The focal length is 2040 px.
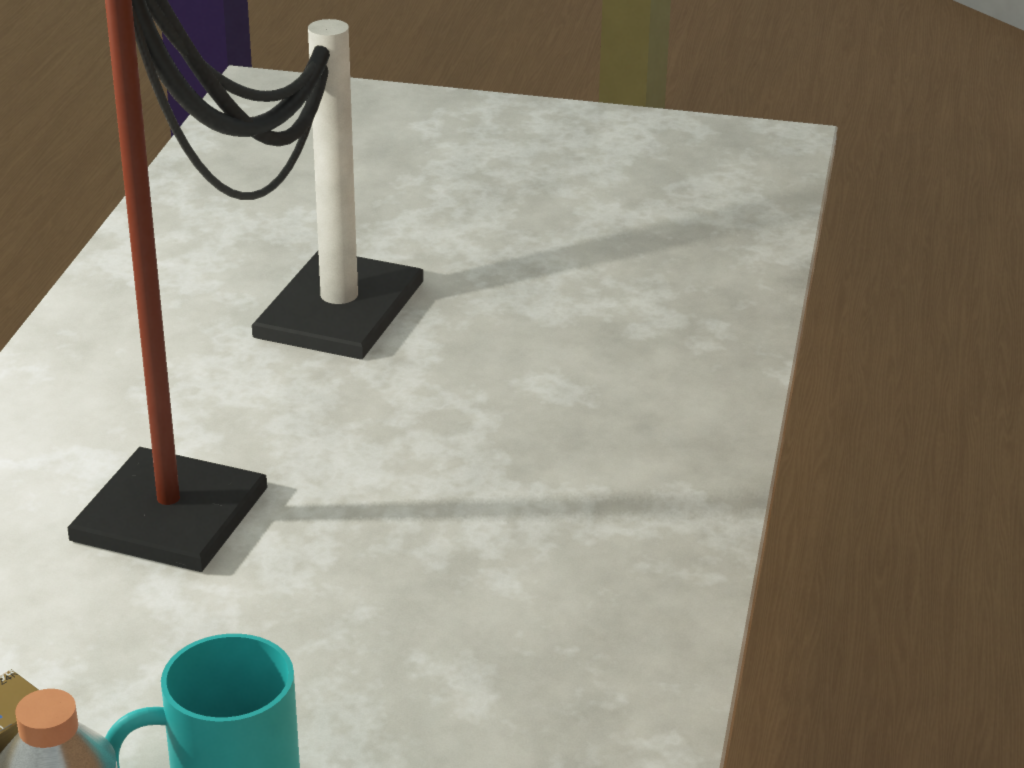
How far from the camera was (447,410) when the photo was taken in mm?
1501

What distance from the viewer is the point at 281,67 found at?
4.06 metres

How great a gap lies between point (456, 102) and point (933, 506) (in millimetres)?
1191

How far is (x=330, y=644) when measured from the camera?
1279 mm

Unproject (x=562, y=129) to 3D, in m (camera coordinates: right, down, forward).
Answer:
(0.047, -0.237, 1.897)

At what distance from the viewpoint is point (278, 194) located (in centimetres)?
178.3

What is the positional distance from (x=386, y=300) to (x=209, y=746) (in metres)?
0.59

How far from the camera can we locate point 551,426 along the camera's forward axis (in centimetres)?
148.5

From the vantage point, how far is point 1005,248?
346.7cm

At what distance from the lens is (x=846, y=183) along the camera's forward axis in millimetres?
3662

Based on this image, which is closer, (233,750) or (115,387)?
(233,750)

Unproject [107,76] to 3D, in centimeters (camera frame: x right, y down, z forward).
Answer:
(-79.6, -60.5, 401.2)

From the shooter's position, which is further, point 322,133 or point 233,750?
point 322,133

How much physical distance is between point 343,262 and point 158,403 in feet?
0.95

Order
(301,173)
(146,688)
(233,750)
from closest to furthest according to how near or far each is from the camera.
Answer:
(233,750) → (146,688) → (301,173)

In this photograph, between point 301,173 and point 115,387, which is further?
point 301,173

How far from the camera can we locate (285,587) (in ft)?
4.35

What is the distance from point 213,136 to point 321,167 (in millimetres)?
371

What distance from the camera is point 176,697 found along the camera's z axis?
111.9 centimetres

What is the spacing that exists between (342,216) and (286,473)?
0.23m

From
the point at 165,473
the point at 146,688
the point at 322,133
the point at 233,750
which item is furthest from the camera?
the point at 322,133

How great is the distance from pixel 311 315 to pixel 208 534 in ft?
0.93

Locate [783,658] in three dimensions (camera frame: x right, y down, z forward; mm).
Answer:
(342, 346, 2572)
